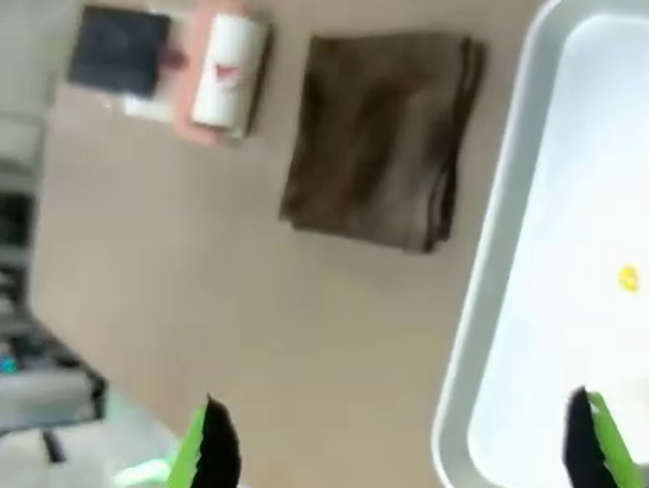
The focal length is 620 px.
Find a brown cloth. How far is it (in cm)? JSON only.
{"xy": [387, 98], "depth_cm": 45.7}
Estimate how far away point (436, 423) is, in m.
0.396
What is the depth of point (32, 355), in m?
2.022
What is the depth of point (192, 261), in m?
0.607
